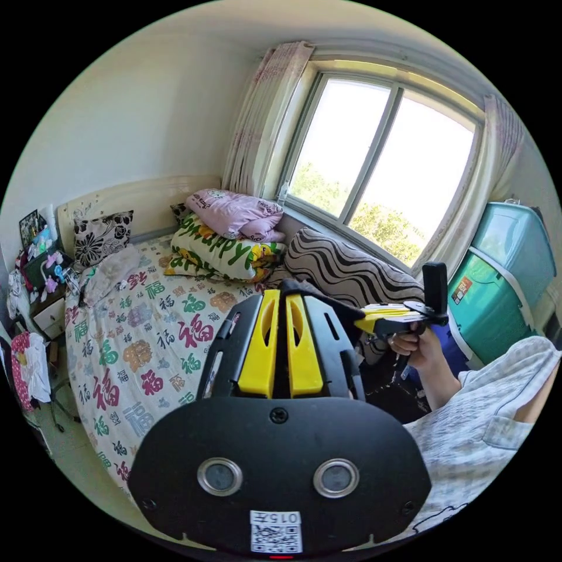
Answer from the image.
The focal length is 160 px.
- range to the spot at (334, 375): 6.3 centimetres
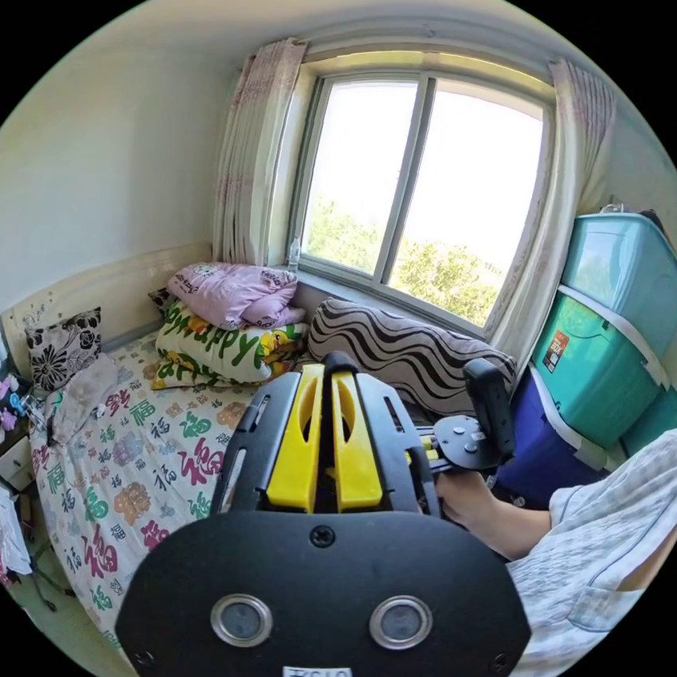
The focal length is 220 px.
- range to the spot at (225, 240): 125.9 centimetres
